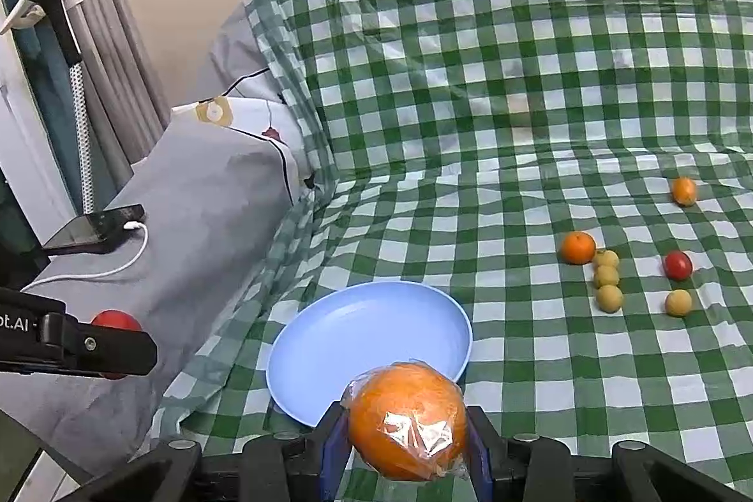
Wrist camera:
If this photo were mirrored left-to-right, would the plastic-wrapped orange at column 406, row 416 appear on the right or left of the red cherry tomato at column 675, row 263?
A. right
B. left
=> A
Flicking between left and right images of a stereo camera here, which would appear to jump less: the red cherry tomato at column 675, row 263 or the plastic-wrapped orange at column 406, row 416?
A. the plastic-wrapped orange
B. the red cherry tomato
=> B
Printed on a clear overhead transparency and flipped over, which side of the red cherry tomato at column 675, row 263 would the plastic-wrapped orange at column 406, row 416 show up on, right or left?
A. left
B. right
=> B
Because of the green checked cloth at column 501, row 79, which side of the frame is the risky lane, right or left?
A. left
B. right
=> B
